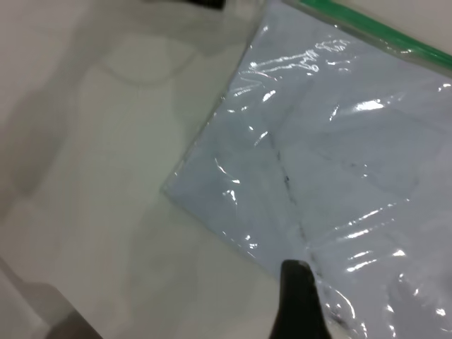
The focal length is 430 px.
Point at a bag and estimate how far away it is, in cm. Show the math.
Location: (339, 156)
Endpoints: (307, 261), (427, 51)
Apparent size = √((427 - 307)² + (261 - 51)²) = 242 px
True size ≈ 19.7 cm
Distance from the camera = focal length × true size / apparent size = 430 × 19.7 / 242 = 35.0 cm
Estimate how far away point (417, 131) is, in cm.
34.2
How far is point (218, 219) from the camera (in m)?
0.399
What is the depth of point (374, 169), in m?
0.349
